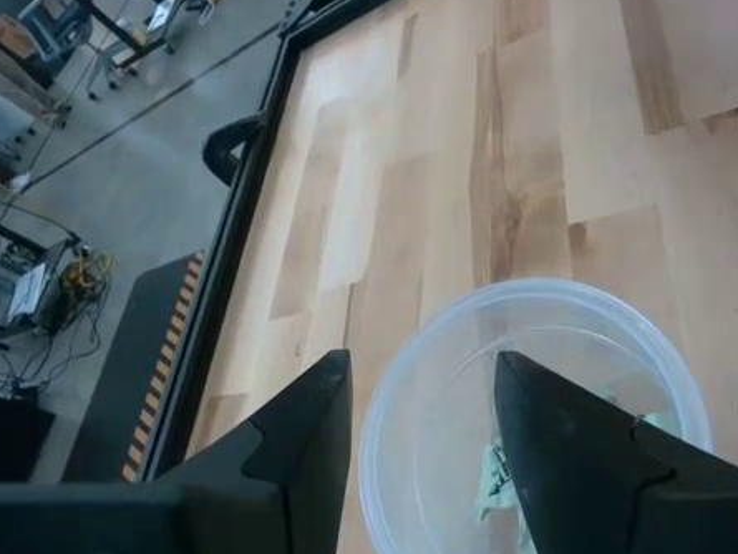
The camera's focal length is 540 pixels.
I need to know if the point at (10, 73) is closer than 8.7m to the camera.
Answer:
Yep.
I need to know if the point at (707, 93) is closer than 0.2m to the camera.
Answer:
Nope.
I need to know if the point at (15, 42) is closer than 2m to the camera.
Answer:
Nope.
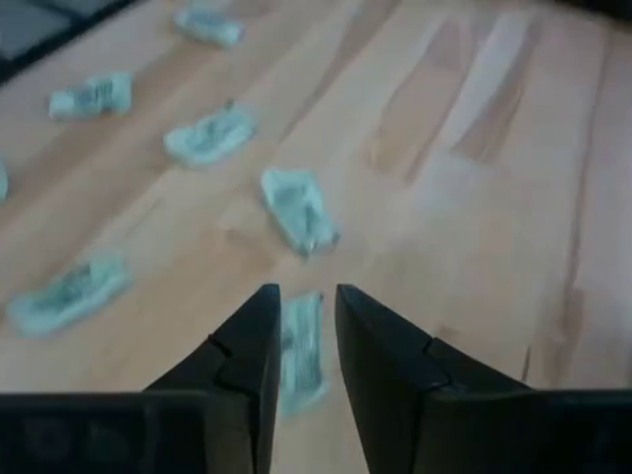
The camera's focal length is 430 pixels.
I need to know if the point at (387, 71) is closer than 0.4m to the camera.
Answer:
Yep.
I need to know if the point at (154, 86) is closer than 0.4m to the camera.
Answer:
Yep.
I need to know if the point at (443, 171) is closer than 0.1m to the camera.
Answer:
Nope.
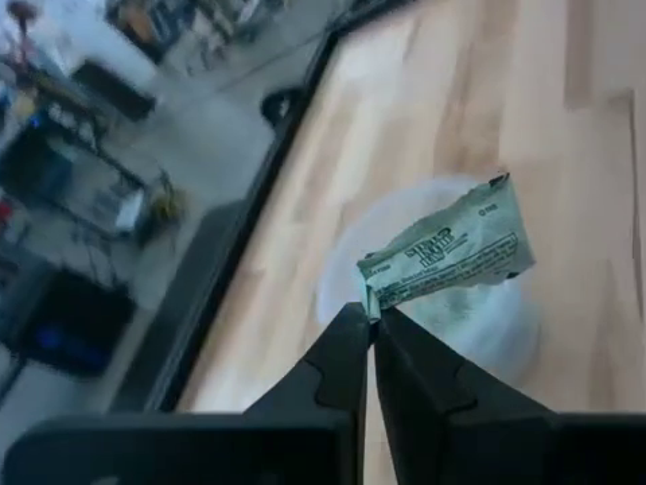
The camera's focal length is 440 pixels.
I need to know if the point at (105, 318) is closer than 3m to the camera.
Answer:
Yep.
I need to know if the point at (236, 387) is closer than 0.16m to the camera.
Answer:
Nope.
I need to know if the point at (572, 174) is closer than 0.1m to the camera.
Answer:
Nope.
